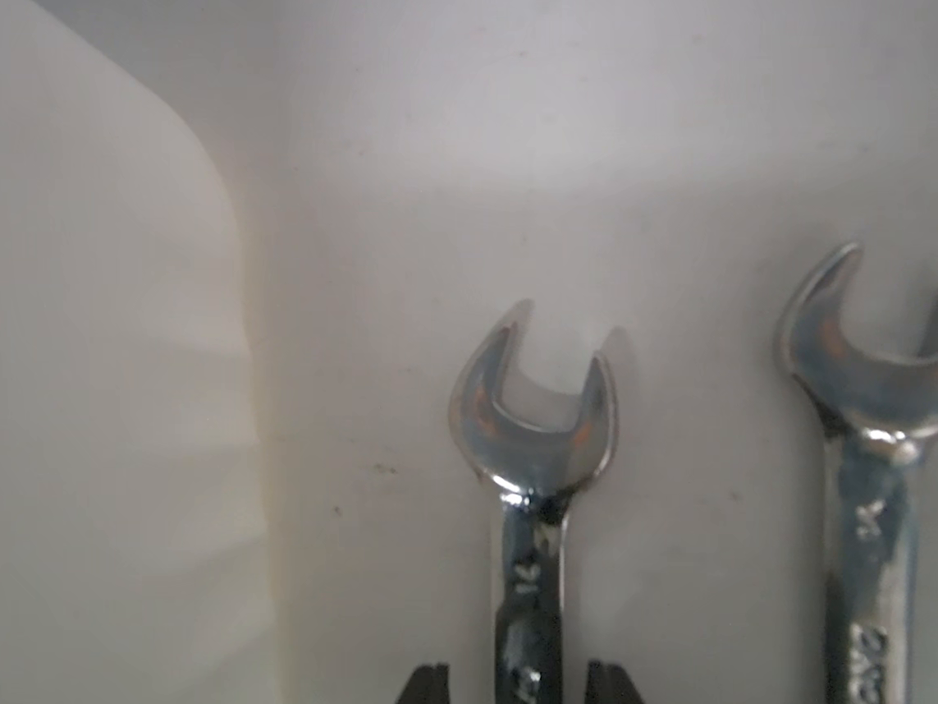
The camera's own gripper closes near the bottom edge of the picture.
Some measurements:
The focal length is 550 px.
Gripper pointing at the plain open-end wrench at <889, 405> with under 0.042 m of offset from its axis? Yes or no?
No.
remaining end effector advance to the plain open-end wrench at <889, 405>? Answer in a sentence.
Ignoring sideways offset, the plain open-end wrench at <889, 405> is ahead of the fingertips along the gripper's axis by 0.013 m.
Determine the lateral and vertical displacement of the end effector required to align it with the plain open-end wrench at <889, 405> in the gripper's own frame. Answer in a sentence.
To center the plain open-end wrench at <889, 405> on the tool axis, the gripper moves 0.059 m to the right and 0.047 m up.
